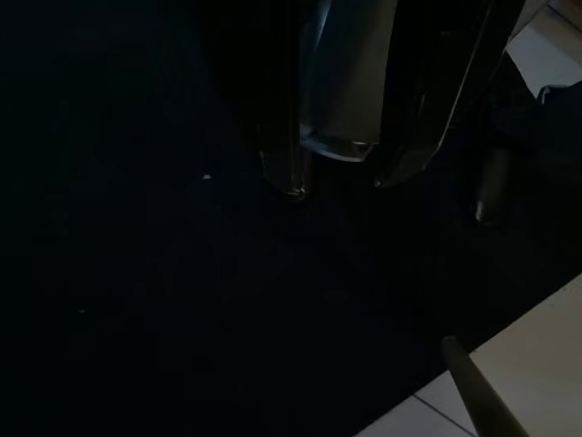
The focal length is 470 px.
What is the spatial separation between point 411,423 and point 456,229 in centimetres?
26.7

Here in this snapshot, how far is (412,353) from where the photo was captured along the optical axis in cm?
61.9

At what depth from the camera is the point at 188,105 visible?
0.622 metres

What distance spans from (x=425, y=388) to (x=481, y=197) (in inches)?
10.56

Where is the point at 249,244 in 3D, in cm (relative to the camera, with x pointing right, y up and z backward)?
(-5.3, -3.4, -61.2)

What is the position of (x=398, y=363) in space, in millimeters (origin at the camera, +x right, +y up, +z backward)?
(143, -193, -617)

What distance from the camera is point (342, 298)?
0.617 metres

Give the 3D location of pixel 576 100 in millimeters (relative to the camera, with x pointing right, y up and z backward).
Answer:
(284, 117, -470)

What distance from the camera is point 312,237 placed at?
0.618 metres

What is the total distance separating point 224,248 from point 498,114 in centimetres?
39.6

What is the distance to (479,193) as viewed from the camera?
2.083 ft

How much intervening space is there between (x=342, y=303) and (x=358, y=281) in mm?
36

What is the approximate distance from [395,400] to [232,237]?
12.00 inches

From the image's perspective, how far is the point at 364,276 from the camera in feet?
2.034

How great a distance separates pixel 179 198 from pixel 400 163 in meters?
0.547

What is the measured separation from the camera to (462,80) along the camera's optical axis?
0.070 m

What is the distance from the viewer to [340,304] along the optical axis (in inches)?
24.25

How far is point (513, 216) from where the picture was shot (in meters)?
0.641
